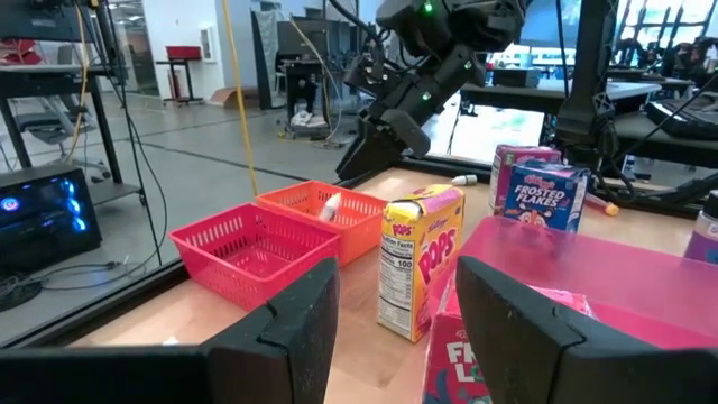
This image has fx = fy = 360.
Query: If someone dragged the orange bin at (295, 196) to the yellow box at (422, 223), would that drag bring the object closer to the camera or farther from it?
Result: Closer
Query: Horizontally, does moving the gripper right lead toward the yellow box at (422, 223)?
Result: Yes
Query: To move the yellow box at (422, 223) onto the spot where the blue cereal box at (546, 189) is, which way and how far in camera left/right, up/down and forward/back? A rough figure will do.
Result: 15 cm to the right, 3 cm up, 11 cm forward
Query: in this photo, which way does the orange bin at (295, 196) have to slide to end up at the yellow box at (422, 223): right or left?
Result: Right
